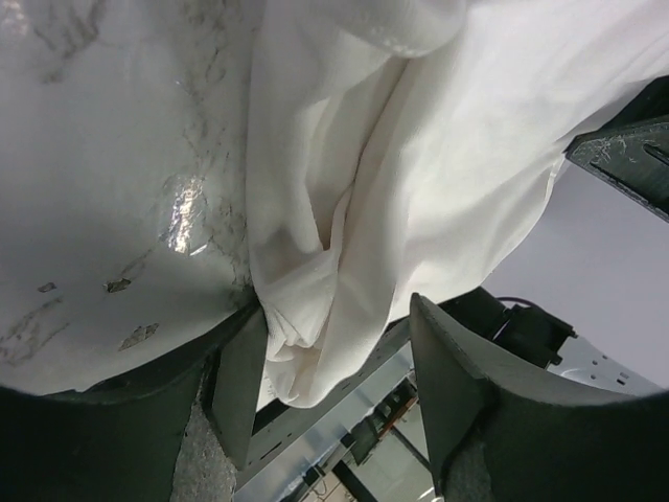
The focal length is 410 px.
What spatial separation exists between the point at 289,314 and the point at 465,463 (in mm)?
71

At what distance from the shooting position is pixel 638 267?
67.5 centimetres

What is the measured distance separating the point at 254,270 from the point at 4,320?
61 millimetres

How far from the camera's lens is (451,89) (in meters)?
0.09

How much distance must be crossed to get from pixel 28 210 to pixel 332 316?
0.10 m

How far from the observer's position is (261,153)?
9.1 centimetres

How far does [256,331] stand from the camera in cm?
12.6

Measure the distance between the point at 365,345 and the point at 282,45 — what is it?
0.346 feet

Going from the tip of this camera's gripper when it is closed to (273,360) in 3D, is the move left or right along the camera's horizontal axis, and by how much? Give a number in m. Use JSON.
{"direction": "left", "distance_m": 0.025}

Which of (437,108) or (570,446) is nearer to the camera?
(570,446)

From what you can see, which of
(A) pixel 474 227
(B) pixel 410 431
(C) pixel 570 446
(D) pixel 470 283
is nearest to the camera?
(C) pixel 570 446

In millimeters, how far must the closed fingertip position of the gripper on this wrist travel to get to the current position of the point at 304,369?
36

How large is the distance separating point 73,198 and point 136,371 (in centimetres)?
3.5

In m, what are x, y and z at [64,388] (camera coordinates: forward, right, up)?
(0.101, -0.069, -0.034)

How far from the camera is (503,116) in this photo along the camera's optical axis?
15.0cm

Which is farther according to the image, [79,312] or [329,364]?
[329,364]

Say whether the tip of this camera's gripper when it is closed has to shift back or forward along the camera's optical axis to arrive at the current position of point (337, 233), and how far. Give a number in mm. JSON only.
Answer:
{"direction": "back", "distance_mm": 27}

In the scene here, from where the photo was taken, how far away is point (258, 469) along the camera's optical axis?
0.35 meters

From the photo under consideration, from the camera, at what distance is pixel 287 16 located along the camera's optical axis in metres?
0.07

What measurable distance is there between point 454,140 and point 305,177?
0.215 feet

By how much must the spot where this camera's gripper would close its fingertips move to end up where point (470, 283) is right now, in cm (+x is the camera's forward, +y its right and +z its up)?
(8.0, 7.5, 0.1)

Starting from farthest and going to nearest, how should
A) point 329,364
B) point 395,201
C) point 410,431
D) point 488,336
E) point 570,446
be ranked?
1. point 410,431
2. point 488,336
3. point 329,364
4. point 395,201
5. point 570,446

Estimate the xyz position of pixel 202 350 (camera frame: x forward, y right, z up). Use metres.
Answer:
(0.091, -0.031, -0.022)

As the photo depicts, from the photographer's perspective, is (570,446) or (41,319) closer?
(570,446)

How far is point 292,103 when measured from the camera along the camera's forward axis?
0.08m

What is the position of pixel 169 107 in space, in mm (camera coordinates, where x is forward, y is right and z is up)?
(71, -30, 26)

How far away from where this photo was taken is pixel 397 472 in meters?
3.92
